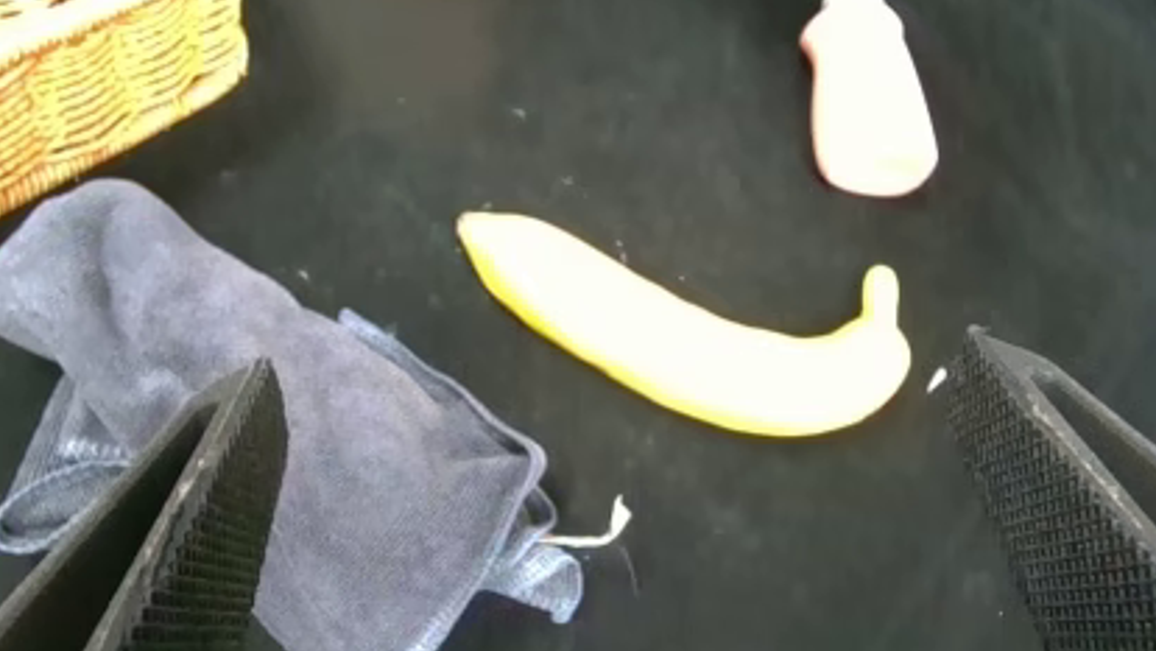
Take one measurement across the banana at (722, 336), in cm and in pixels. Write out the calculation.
Actual size ≈ 15.6 cm
Edges: (506, 307), (907, 362)
Size in pixels = √((907 − 506)² + (362 − 307)²) = 405 px
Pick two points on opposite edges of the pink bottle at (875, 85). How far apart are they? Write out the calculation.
Actual size ≈ 4.8 cm
Edges: (813, 101), (913, 76)
Size in pixels = √((913 − 813)² + (101 − 76)²) = 103 px
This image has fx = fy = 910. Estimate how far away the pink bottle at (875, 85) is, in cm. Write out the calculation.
Depth = focal length × actual size ÷ size in pixels = 910 × 4.8 ÷ 103 = 42.4 cm
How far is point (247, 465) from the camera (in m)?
0.108
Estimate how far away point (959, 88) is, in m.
0.463
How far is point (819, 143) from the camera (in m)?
0.401
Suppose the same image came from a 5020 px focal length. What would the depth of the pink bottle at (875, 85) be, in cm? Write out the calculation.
Depth = focal length × actual size ÷ size in pixels = 5020 × 4.8 ÷ 103 = 233.9 cm
